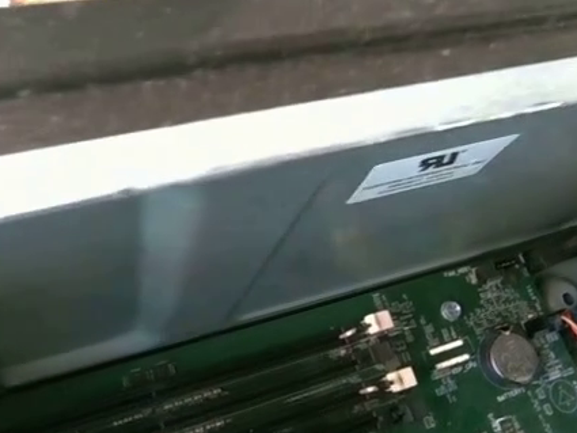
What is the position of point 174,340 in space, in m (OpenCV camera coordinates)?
(-0.039, 0.042, 0.179)

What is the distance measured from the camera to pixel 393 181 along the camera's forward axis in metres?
0.103

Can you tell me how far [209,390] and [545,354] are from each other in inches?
5.36

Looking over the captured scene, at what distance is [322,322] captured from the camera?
19.9 cm

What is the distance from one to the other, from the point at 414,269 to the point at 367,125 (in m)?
0.166

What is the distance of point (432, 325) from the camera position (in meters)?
0.212

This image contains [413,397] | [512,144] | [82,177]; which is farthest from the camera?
[413,397]

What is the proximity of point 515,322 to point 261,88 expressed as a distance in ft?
0.673

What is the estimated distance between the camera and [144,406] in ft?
0.557

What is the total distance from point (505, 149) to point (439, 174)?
1.3 cm

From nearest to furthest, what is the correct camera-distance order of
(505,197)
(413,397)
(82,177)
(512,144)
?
(82,177) → (512,144) → (505,197) → (413,397)

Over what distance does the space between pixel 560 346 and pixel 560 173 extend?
11.1cm

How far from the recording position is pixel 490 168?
0.117 metres

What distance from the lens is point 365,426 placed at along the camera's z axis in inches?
7.30

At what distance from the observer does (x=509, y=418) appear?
0.205 meters

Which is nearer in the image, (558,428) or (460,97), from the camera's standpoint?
(460,97)

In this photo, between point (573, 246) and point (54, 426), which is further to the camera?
point (573, 246)

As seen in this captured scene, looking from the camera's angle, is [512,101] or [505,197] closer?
[512,101]

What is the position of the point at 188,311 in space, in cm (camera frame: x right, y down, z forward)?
(-2.9, 2.7, 14.9)

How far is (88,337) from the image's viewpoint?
0.150 m

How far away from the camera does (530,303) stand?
0.750 feet

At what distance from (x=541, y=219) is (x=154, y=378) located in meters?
0.146

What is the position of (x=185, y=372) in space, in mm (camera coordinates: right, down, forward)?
(-35, 53, 179)
